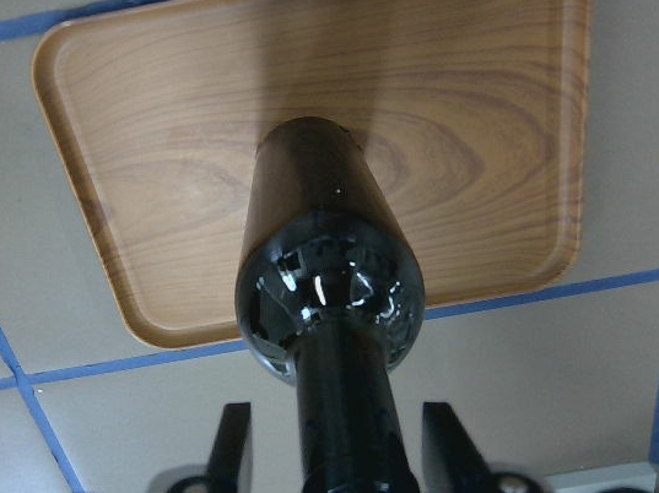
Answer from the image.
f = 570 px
### How would you describe where the tray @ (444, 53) is, relative to the fingers, on all three gripper axes (cm)? A rough figure will do. Count right and down and forward as positive.
7, -14, 18

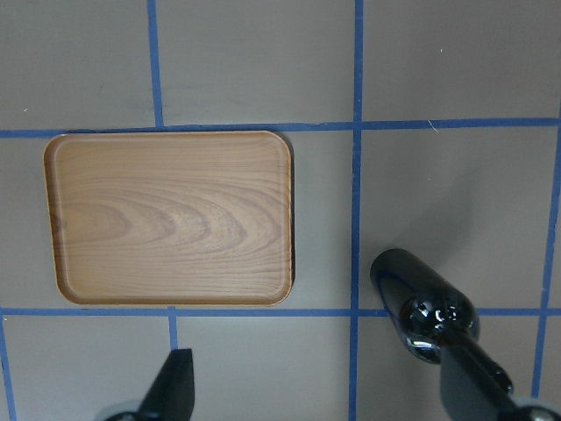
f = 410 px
### How would you describe where the tray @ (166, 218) is, relative to the fingers, on all three gripper axes (cm)? A rough figure will do. Count right and down and forward as positive.
-16, -1, 36

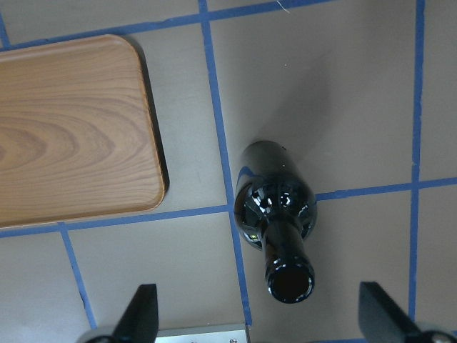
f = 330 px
### How would you describe where the bottle is, relative to the fingers, on all three gripper axes (cm)? A rough figure will do. Positive means right and down and forward.
2, -2, 11

